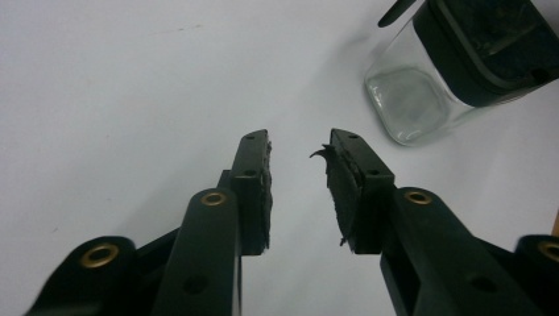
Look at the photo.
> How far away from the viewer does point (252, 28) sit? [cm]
around 23.2 centimeters
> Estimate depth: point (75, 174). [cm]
around 16.8 centimeters
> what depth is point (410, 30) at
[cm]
around 18.5 centimeters
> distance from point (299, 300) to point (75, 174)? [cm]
around 15.3 centimeters
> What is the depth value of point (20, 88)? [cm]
around 17.9 centimeters
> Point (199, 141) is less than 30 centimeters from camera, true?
yes
